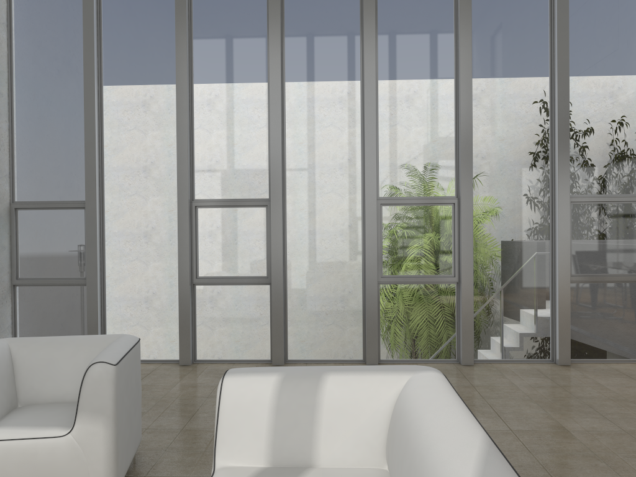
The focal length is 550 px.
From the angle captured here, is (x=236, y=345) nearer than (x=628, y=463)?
No

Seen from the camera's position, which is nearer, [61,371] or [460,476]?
[460,476]

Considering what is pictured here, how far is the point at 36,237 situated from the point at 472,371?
4455 mm

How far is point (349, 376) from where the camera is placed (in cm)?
226

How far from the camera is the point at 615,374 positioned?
4.89m

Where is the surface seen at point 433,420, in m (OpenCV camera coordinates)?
(0.36, 0.56, 1.70)

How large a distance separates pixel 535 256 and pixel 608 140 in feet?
4.32

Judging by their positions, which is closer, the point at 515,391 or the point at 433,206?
the point at 515,391

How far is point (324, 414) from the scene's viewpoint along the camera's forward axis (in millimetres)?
2193

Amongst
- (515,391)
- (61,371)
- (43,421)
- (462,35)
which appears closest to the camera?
(43,421)

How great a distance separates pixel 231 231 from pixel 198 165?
29.0 inches

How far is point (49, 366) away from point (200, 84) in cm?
333

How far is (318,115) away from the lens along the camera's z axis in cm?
542

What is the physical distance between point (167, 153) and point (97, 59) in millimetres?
1152

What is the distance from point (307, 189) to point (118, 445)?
3296 millimetres

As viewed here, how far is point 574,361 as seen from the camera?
5.34 metres

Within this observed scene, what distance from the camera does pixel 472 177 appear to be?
5.37 metres

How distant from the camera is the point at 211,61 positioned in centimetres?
546

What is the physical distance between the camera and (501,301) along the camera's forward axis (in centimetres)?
538

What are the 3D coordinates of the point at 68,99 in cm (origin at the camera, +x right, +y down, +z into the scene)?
(-251, -139, 552)

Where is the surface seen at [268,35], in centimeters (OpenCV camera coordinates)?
(-49, -201, 543)

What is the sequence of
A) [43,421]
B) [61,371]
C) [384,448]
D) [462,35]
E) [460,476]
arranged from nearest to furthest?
1. [460,476]
2. [384,448]
3. [43,421]
4. [61,371]
5. [462,35]

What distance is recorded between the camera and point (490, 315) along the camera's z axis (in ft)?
17.7
